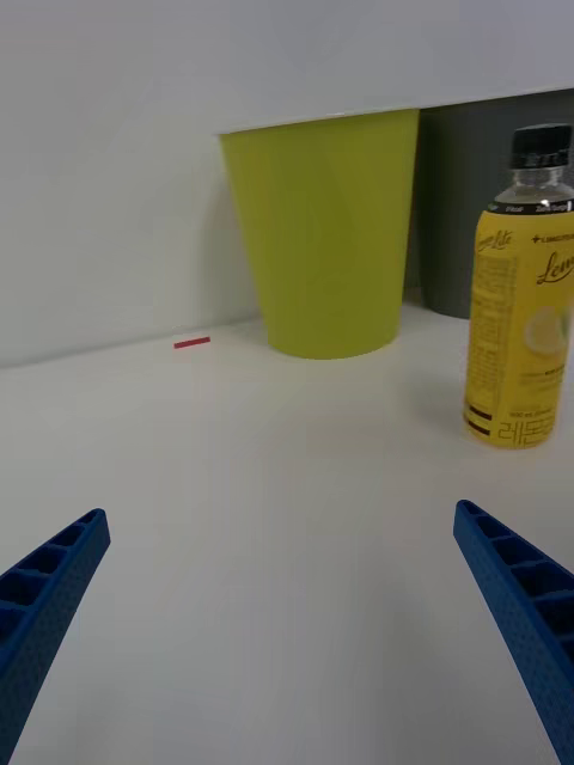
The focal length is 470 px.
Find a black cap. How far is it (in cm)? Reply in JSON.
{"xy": [532, 147], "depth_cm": 26.2}
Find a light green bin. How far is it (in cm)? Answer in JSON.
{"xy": [325, 230], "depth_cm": 43.4}
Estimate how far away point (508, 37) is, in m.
0.569
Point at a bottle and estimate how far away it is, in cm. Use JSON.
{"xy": [523, 280], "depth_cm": 28.0}
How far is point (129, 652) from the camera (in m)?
0.234
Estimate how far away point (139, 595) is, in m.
0.264
